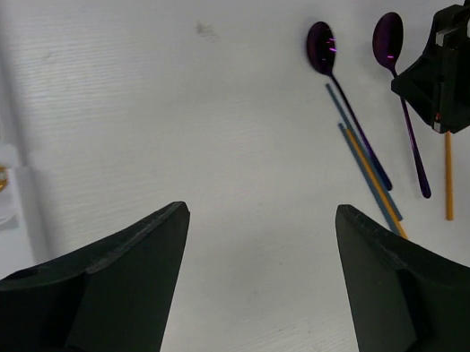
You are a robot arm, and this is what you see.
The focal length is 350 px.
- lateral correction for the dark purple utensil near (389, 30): 12.4 centimeters right
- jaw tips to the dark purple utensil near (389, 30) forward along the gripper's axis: 26.3 centimeters
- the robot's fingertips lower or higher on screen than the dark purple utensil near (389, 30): lower
